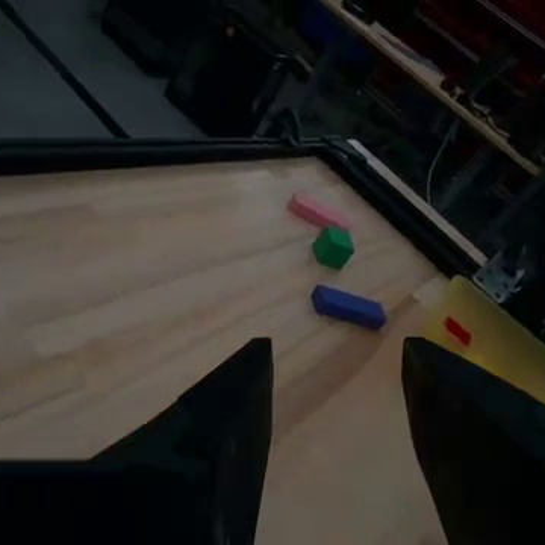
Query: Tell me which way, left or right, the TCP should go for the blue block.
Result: Right.
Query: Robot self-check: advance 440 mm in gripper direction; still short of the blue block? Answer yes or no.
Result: No.
